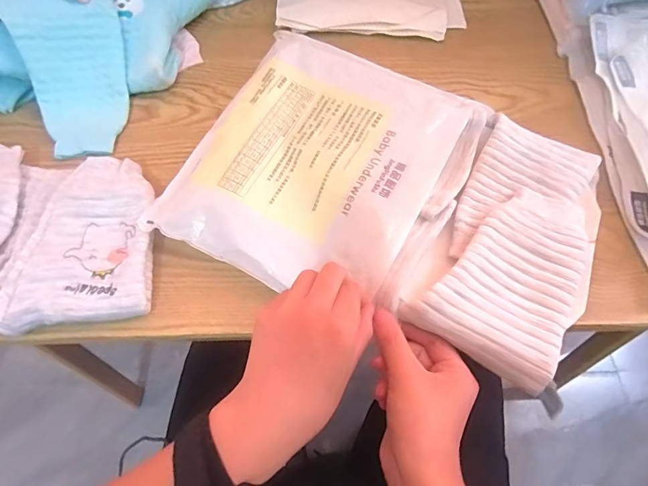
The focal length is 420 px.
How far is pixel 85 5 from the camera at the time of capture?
494 millimetres

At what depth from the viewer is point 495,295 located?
35.2cm

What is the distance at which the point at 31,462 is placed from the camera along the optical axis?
1045 millimetres

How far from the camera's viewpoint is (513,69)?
0.529 metres

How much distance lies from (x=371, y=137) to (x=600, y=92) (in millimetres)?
285

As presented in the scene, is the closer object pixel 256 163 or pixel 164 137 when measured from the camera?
pixel 256 163

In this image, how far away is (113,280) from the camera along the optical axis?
1.260 feet

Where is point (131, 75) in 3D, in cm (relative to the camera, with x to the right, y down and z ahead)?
(-24.0, -20.9, 52.3)

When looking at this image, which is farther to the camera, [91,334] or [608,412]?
[608,412]

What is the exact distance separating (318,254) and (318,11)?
38.9 cm

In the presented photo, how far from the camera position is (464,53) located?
21.60 inches

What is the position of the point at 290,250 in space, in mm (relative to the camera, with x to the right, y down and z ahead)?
(-31, 7, 388)

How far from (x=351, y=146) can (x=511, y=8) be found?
1.228ft

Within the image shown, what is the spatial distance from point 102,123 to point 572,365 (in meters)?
0.954

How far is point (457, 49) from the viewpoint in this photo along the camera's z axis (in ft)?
1.810

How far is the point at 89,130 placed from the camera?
0.505 m

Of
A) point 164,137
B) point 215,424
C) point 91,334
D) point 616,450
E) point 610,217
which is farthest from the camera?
point 616,450

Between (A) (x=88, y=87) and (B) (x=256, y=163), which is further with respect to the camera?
(A) (x=88, y=87)

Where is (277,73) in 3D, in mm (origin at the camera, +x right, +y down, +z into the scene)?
(-51, -186, 460)

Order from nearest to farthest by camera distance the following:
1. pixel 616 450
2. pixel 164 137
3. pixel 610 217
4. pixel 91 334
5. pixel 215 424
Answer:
pixel 215 424 < pixel 91 334 < pixel 610 217 < pixel 164 137 < pixel 616 450

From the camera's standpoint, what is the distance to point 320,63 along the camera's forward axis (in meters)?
0.471

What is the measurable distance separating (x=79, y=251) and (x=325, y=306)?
0.837ft

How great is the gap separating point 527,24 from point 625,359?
99.8 cm
